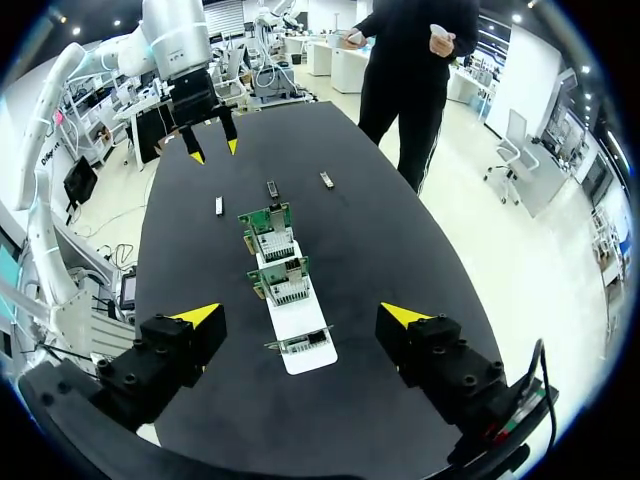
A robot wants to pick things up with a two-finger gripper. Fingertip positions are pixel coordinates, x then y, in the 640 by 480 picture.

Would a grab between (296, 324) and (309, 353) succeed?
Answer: Yes

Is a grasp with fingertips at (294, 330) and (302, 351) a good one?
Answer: Yes

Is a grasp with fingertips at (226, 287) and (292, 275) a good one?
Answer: No

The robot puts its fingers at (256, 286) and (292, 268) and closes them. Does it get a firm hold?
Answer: No

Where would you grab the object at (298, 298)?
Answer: [[247, 283], [315, 269]]

